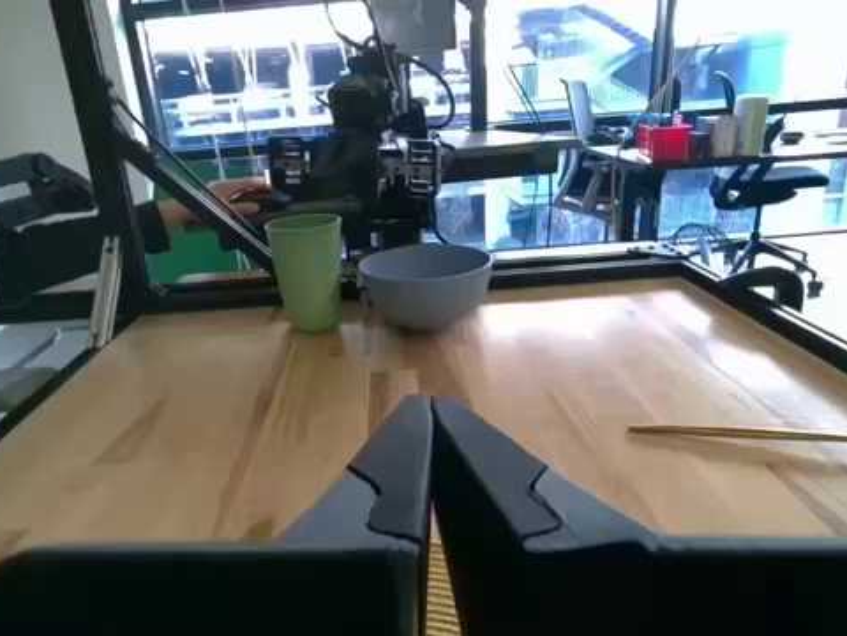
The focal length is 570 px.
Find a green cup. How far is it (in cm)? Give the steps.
Position in the image: (302, 235)
Opposite edges: (302, 216), (302, 331)
Size in pixels = 331 - 216 = 115 px
Actual size: about 13.7 cm
Depth = focal length * actual size / size in pixels = 570 * 13.7 / 115 = 67.9 cm
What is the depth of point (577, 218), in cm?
321.5
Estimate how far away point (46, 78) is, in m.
3.04
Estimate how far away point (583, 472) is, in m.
0.39
